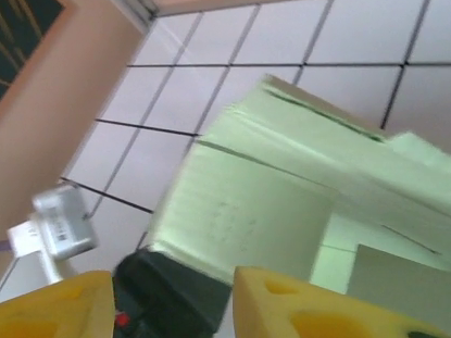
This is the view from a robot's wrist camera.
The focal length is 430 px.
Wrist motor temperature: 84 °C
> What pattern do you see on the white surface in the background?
It has a grid of square tiles separated by dark lines.
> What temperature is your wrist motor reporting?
Your wrist motor is reporting 84 °C.
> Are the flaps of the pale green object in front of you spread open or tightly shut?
They look spread open.
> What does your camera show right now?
Your view shows a pale green cardboard-like object with flaps, a black item and a small white and grey item near a white tiled surface, with yellow gripper fingers at the bottom edge.
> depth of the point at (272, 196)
Around 13.1 cm.
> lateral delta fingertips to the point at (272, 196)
I'd say 3.1 cm to the right.
